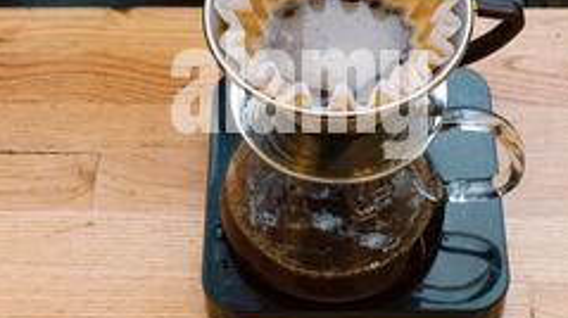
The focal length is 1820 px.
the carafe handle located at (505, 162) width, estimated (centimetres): 3.9
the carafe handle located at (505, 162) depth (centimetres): 87.5
